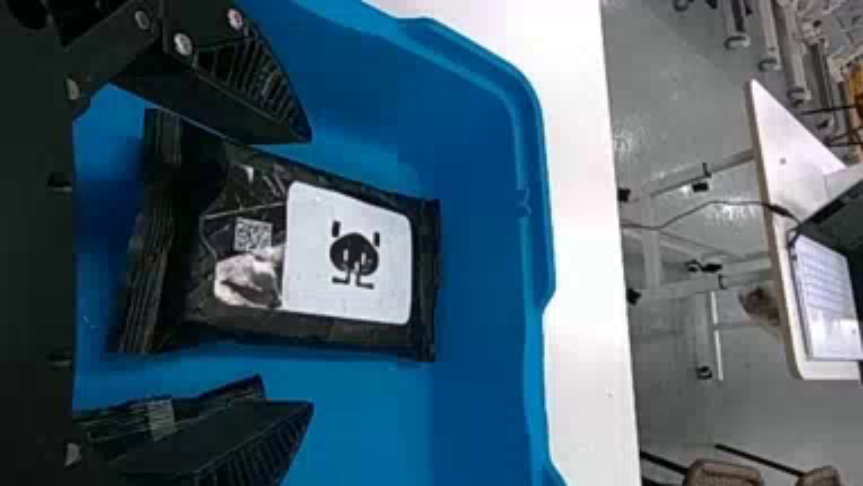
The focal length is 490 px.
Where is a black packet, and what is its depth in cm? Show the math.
Location: (283, 254)
Endpoints: (134, 230), (439, 244)
Span in pixels = √((439 − 134)² + (244 − 230)²) = 305 px
Physical span ≈ 13.7 cm
Distance from the camera = focal length × physical span ÷ span in pixels = 490 × 13.7 ÷ 305 = 22.0 cm
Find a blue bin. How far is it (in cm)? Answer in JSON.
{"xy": [423, 466], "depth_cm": 25.6}
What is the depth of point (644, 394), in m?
1.759
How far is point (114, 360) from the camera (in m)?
0.181
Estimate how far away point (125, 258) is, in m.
0.189
